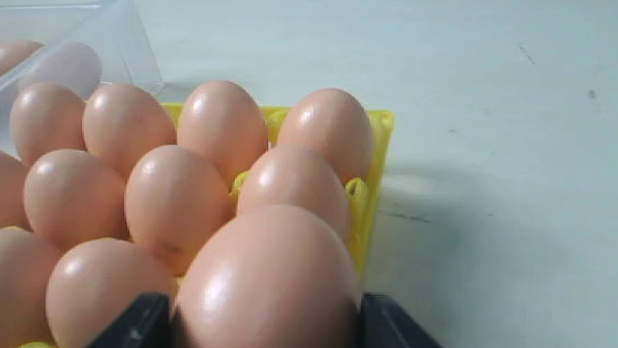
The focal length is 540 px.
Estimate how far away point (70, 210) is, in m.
0.216
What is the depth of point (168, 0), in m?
0.541
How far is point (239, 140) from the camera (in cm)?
23.1
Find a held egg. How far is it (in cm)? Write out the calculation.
Position in the image: (260, 277)
Edges: (176, 325), (353, 331)
Apparent size = √((353 - 176)² + (331 - 325)²) = 177 px
Actual size ≈ 3.7 cm
Distance from the camera = focal length · actual size / apparent size = 540 · 3.7 / 177 = 11.3 cm
